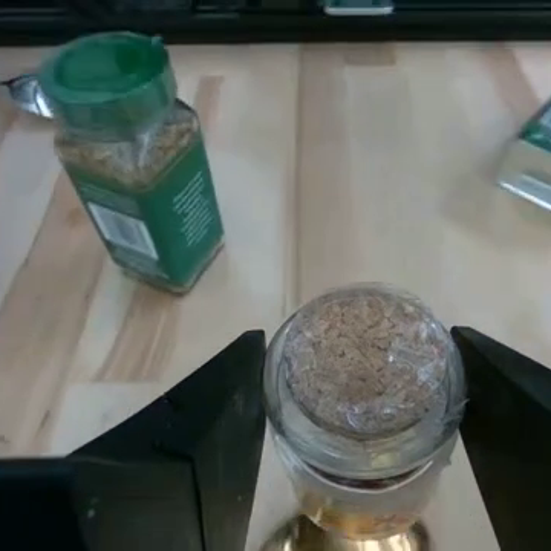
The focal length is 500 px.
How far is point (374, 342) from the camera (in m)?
0.089
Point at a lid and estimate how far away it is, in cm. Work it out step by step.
Location: (106, 75)
Opposite edges: (48, 98), (170, 68)
Size in the image = √((170 − 48)² + (98 − 68)²) = 126 px
Physical size ≈ 4.0 cm
Depth = focal length × physical size / size in the image = 500 × 4.0 / 126 = 15.9 cm
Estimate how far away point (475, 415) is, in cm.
9.7
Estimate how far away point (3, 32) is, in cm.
37.2
